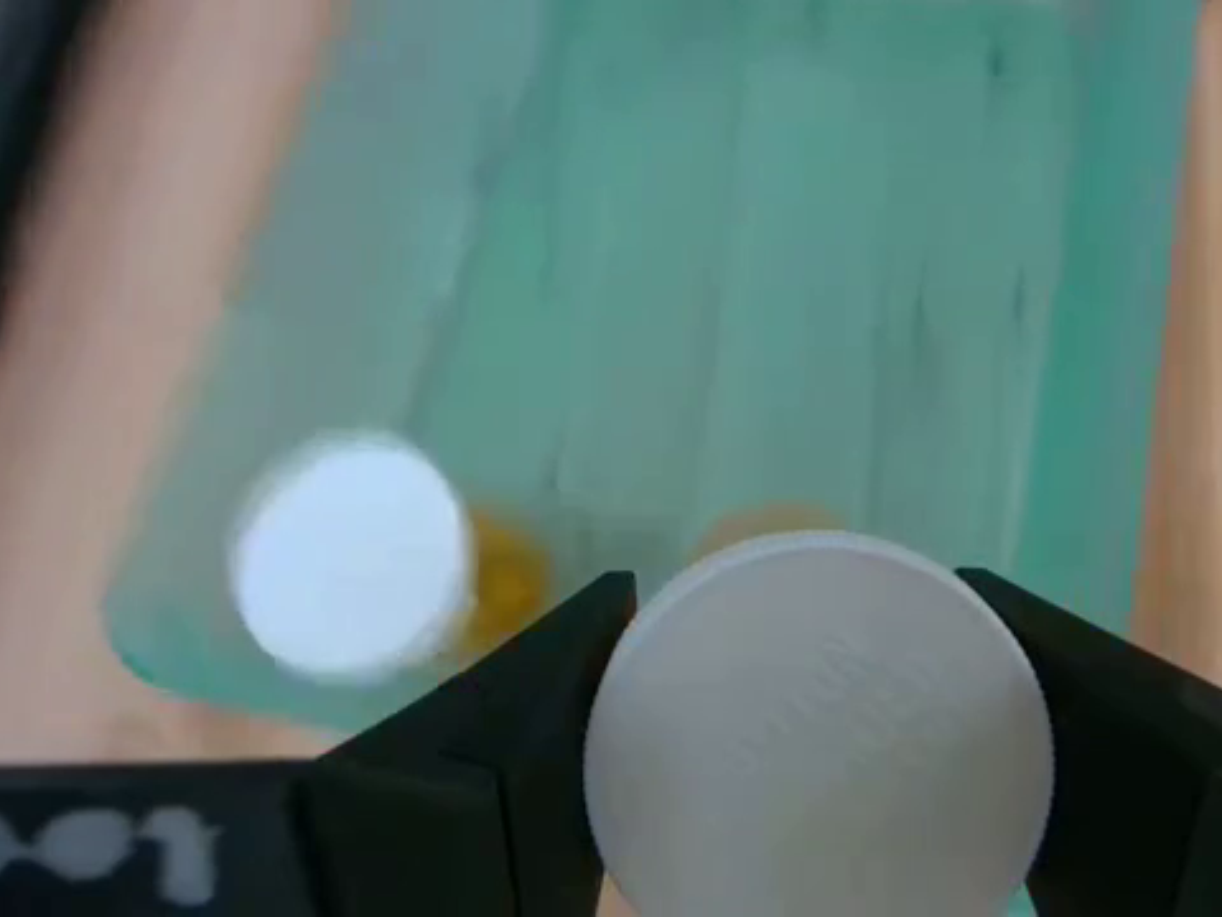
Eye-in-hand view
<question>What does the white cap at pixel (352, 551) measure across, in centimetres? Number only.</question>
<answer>4.6</answer>
